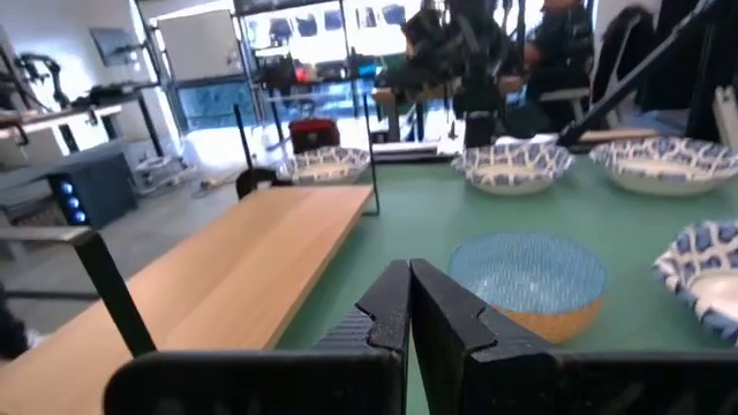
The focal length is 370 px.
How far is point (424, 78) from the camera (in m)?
0.559
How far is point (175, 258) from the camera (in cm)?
42.4
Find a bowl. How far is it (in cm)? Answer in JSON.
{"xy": [536, 276], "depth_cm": 34.3}
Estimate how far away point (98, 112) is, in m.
3.103
